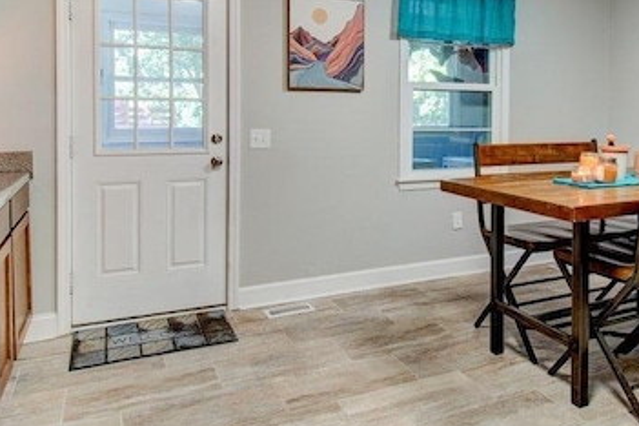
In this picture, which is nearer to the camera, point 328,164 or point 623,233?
point 623,233

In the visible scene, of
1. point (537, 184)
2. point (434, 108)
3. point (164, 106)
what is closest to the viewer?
point (537, 184)

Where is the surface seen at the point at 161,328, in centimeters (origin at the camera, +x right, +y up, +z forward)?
(-83, -61, 347)

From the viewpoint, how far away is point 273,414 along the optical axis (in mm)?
2492

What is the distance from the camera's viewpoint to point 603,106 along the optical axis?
4.68m

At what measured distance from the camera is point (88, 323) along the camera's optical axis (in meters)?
3.53

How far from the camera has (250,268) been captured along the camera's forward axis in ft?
12.5

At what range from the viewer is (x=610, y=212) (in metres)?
2.15

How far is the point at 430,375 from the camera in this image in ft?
9.02

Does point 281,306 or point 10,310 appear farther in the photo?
point 281,306

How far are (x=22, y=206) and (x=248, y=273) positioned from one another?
127 centimetres

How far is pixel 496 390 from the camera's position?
2568 millimetres

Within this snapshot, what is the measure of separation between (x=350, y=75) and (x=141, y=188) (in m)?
1.43

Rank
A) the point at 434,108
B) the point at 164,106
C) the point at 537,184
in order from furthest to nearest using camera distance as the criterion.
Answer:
the point at 434,108, the point at 164,106, the point at 537,184

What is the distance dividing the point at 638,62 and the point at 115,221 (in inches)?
152

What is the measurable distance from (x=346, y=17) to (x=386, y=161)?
981 millimetres

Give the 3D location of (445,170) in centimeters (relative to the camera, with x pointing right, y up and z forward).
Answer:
(92, 31, 431)

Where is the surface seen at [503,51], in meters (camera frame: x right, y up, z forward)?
(1.37, 1.20, 4.30)

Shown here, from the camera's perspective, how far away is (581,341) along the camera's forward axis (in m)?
2.36

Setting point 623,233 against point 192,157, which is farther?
point 192,157

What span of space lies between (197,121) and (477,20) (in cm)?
204

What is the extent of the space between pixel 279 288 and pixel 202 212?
673mm

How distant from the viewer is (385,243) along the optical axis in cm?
415
